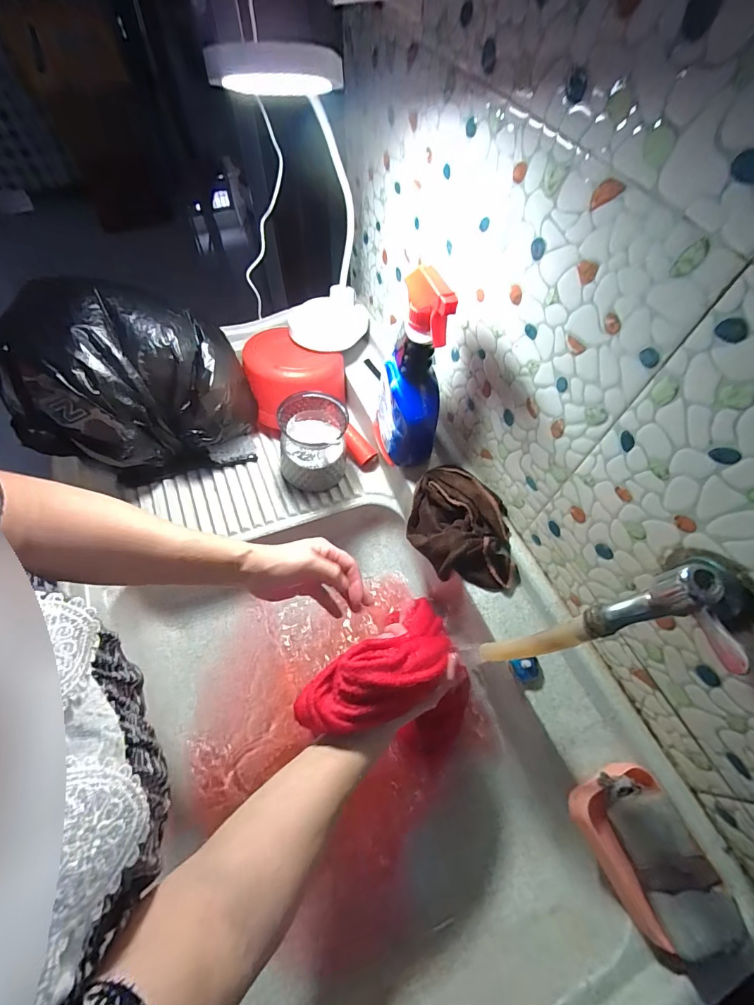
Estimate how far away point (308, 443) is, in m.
0.571
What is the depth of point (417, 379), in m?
0.470
